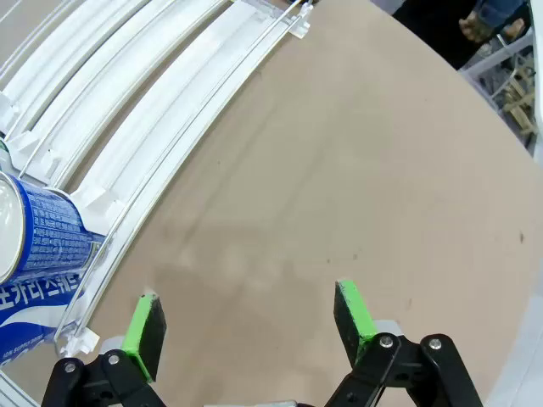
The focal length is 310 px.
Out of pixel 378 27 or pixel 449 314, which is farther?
pixel 378 27

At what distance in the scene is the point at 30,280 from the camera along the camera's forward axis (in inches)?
4.86

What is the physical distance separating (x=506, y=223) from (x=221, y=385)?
0.389 m

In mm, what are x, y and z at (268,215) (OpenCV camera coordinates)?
(-3, 4, 259)

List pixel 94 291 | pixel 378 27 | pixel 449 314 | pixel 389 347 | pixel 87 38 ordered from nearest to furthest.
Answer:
1. pixel 389 347
2. pixel 94 291
3. pixel 87 38
4. pixel 449 314
5. pixel 378 27

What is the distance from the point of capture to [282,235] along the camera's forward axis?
260 millimetres

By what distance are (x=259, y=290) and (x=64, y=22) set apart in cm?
34.3

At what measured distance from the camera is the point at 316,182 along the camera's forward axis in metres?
0.272

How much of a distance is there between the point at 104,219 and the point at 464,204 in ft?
1.194

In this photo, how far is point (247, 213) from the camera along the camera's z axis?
255 mm

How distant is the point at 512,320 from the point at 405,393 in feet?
0.651

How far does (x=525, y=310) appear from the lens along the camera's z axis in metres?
0.320

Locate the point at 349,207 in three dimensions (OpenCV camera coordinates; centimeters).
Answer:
(7.0, -0.3, 27.6)

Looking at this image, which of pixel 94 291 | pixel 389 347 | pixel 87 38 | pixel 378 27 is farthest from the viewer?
pixel 378 27

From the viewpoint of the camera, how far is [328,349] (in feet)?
0.835

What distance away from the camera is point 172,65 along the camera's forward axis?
250 millimetres

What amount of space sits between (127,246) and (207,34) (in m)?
0.209

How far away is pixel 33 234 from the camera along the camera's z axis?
103mm

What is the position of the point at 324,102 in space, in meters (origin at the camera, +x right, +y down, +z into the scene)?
(0.051, -0.105, 0.286)

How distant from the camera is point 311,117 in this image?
28.0 cm

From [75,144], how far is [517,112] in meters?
2.369

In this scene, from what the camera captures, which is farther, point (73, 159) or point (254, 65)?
point (254, 65)

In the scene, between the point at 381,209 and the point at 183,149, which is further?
the point at 381,209
